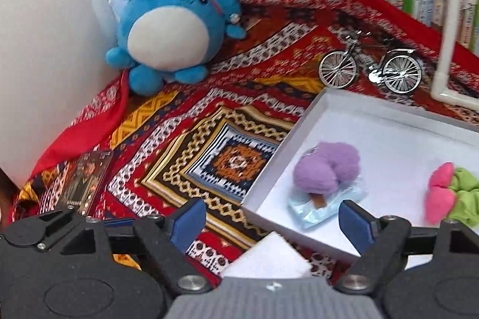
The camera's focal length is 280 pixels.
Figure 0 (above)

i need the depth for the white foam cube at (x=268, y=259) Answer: 20.7 centimeters
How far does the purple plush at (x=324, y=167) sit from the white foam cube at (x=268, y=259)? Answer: 11.8 centimeters
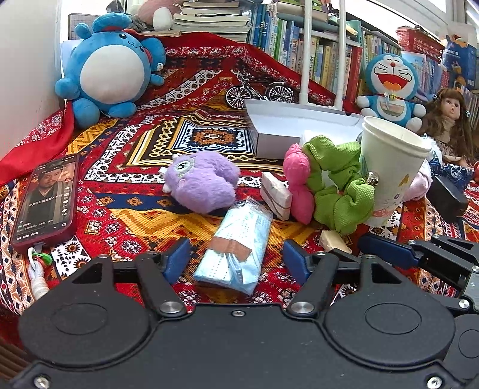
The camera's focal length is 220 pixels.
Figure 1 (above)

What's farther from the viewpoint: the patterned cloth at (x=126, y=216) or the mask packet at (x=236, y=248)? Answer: the patterned cloth
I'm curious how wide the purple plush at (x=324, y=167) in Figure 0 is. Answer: 7.1 centimeters
